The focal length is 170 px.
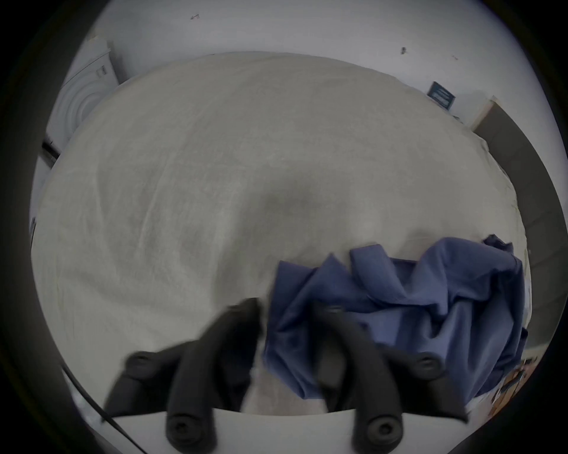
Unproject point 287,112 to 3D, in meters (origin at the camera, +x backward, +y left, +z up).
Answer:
(-0.181, -0.004, 0.146)

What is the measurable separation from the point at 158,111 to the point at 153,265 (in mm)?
268

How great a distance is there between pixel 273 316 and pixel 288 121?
0.199 m

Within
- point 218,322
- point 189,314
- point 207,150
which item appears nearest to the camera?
point 218,322

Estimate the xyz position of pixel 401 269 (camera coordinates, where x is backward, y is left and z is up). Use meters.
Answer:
(-0.121, -0.102, -0.037)

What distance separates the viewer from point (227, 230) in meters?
0.121

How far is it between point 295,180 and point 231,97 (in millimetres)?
187

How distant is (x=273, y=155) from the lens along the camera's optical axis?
5.92 inches

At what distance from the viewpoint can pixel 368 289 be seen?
11.2cm

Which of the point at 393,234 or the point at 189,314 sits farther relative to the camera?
the point at 393,234

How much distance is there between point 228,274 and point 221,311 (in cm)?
2.7

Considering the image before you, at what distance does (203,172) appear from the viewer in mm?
138

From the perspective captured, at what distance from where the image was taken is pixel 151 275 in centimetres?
10.2

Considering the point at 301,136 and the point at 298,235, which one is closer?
the point at 298,235

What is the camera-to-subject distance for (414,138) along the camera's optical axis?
0.200 metres

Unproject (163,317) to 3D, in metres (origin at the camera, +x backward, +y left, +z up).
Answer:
(-0.093, 0.091, -0.067)

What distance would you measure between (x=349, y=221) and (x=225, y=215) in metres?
0.100

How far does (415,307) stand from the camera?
109 mm

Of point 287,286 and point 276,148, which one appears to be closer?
point 287,286

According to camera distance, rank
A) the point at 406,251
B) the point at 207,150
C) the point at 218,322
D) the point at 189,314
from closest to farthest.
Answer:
the point at 218,322, the point at 189,314, the point at 406,251, the point at 207,150

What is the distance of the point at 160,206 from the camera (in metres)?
0.124

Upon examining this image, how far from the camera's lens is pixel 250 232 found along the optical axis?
0.399 feet
